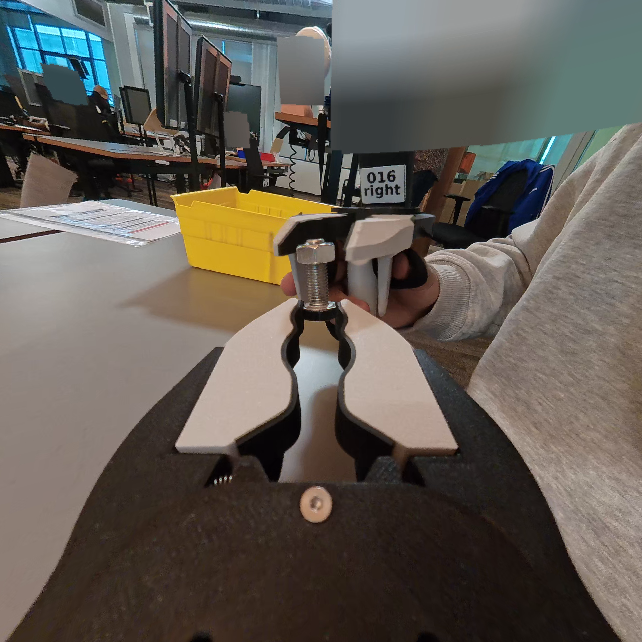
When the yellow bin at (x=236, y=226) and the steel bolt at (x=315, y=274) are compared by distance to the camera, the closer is the steel bolt.
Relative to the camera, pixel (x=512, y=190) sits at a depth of 203.8 cm.
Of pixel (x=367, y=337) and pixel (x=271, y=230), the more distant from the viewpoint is pixel (x=271, y=230).
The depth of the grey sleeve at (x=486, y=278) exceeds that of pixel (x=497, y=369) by 5.9 cm.
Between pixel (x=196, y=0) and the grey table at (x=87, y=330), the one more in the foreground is the grey table at (x=87, y=330).
